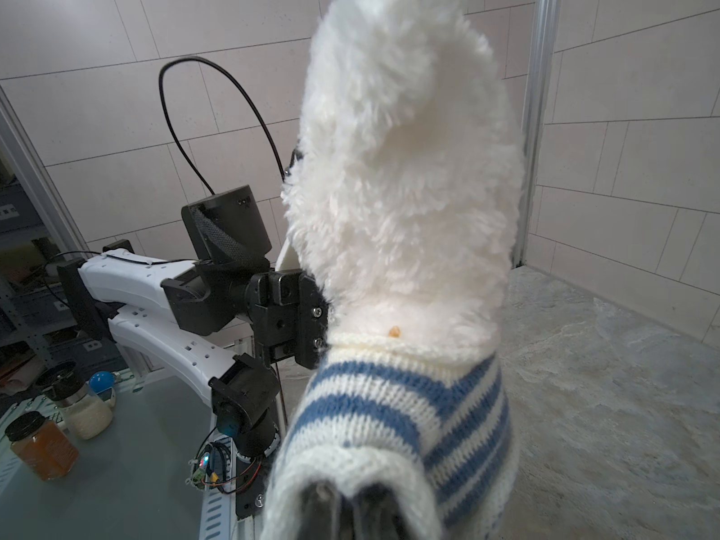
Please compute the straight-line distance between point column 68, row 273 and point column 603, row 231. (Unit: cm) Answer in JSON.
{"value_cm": 95.5}

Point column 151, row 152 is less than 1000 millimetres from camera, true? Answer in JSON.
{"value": true}

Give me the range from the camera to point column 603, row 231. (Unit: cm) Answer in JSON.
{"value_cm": 70.4}

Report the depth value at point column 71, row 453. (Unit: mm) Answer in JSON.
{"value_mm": 458}

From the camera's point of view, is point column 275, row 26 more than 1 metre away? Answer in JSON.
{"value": false}

